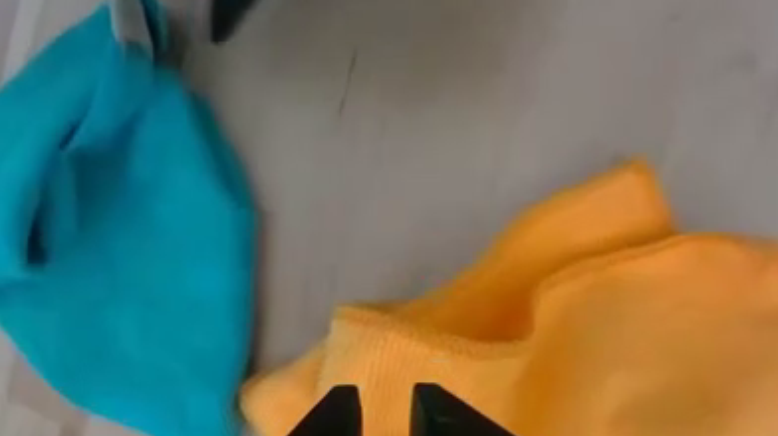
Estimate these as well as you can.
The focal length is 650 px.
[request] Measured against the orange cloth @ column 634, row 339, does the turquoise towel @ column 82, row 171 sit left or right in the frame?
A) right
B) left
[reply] B)
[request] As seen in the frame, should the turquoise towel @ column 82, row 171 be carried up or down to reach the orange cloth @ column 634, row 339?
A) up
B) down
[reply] B)
